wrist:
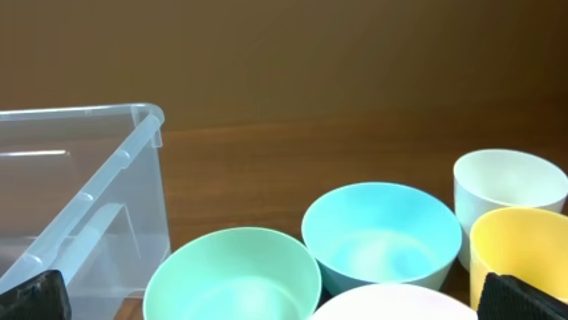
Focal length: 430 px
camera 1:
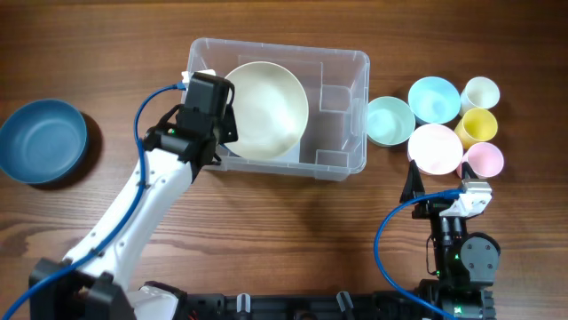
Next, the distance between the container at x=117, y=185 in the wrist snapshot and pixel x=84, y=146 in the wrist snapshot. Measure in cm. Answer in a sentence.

I'd say 12.9 cm.

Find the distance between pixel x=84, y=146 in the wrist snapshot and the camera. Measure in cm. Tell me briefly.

Close to 37.6 cm.

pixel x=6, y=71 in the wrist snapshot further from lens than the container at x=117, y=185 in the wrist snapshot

yes

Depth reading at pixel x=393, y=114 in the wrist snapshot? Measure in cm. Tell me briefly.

Estimated at 62.0 cm.

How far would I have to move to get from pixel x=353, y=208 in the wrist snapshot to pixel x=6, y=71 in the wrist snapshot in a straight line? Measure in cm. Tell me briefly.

roughly 51.0 cm

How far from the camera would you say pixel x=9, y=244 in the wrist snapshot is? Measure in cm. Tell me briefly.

Estimated at 42.8 cm.

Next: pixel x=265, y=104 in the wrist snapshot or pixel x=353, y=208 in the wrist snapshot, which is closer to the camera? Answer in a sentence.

Pixel x=353, y=208 in the wrist snapshot is closest.

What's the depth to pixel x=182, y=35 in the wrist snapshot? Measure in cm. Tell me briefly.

56.8 cm or so.

